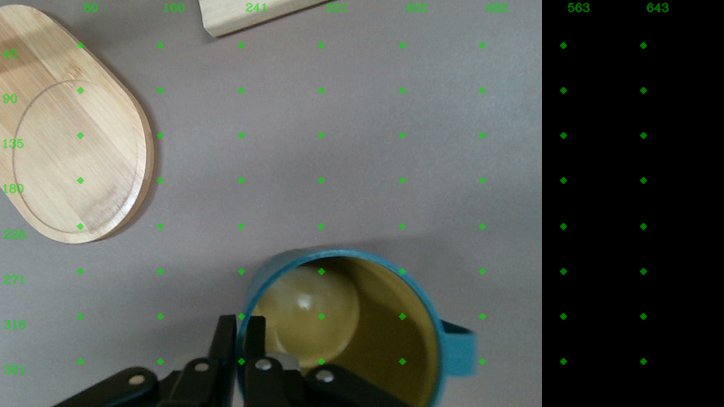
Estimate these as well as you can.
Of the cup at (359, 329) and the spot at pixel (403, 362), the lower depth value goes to the spot at pixel (403, 362).
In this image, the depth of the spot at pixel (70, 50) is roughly 269 mm.
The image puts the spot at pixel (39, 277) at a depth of 299 mm.
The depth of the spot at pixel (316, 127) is 242 mm.
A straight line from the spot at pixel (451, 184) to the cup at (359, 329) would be 102 mm long.
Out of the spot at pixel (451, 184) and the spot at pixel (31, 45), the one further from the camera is the spot at pixel (31, 45).
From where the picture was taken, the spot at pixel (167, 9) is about 264 mm away.
